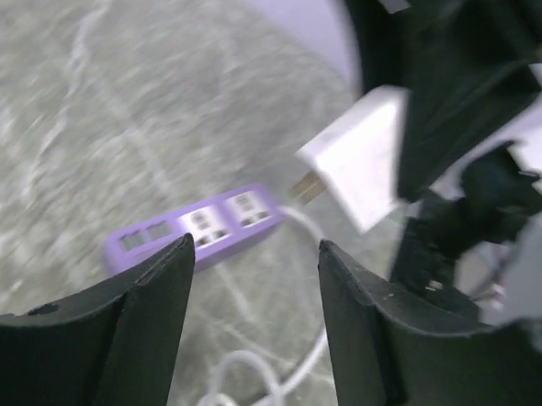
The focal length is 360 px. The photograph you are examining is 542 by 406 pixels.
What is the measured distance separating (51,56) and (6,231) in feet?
0.72

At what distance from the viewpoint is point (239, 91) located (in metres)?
0.49

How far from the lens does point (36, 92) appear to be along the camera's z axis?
0.35m

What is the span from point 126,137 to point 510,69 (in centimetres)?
32.4

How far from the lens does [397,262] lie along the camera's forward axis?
16.53 inches

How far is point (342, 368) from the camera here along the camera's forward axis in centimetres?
10.1

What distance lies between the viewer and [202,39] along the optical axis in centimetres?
52.9

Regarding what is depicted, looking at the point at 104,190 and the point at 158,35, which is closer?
the point at 104,190

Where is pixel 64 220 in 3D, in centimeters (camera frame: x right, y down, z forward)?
(-16.5, 1.4, 28.5)

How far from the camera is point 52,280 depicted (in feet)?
0.84

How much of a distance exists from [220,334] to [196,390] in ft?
0.15

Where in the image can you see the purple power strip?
[193,231]

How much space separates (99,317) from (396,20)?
0.20m

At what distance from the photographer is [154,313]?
0.10 meters

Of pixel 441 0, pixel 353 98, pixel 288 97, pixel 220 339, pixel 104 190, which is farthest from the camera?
pixel 353 98

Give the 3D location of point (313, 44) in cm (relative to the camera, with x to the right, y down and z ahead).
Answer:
(8.1, -29.8, 67.5)

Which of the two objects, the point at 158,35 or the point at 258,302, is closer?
the point at 258,302

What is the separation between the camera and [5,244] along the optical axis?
25.6cm
